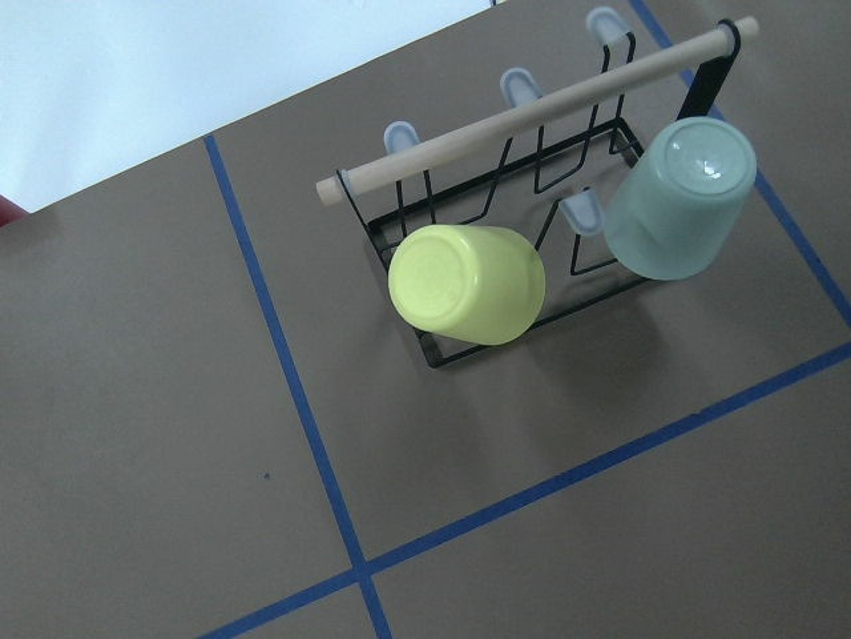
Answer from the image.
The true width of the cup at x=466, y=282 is 66mm.
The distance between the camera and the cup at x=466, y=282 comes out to 326mm.
